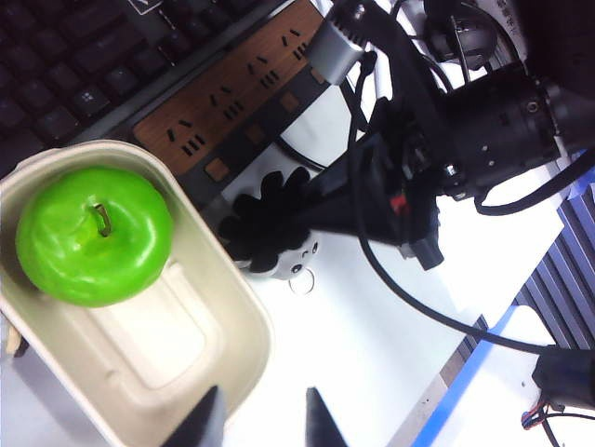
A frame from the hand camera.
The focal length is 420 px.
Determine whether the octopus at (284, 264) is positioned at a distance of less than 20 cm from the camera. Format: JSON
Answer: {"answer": false}
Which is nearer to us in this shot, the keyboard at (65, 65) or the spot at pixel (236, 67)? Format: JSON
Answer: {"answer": "keyboard at (65, 65)"}
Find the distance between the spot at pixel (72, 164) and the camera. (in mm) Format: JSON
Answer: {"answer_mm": 240}
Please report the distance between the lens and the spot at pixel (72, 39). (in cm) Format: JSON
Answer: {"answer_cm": 25.3}
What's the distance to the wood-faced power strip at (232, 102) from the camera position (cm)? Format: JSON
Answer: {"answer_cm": 31.1}
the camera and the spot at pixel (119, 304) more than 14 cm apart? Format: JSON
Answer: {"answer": true}
